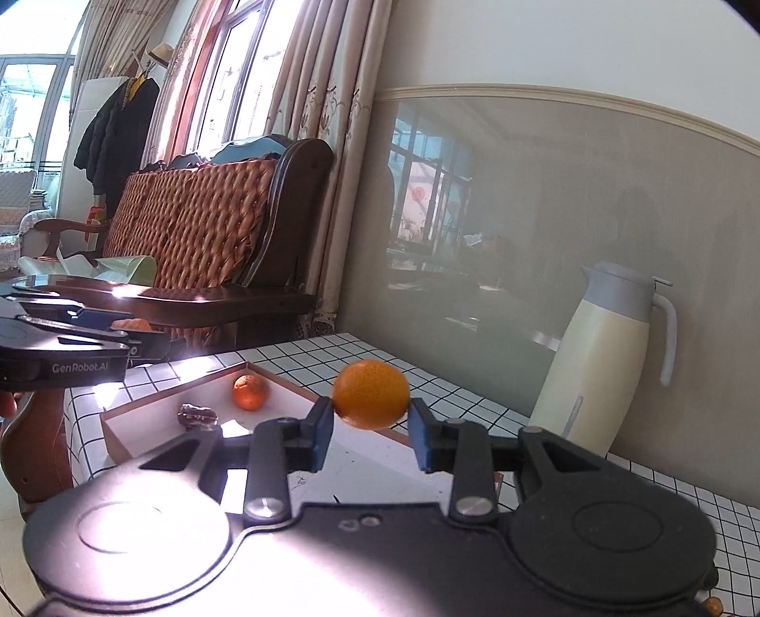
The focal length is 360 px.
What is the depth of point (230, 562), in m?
0.041
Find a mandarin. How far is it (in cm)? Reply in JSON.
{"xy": [251, 392], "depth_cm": 39.3}
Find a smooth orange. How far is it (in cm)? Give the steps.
Location: (372, 394)
Edges: (361, 429), (380, 360)
Size in pixels = sqrt((380 - 361)**2 + (429 - 360)**2) = 72 px
Real size ~ 3.0 cm
Distance = focal length * real size / size in pixels = 360 * 3.0 / 72 = 15.0 cm
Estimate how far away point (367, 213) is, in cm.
75.6
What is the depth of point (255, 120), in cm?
122.8
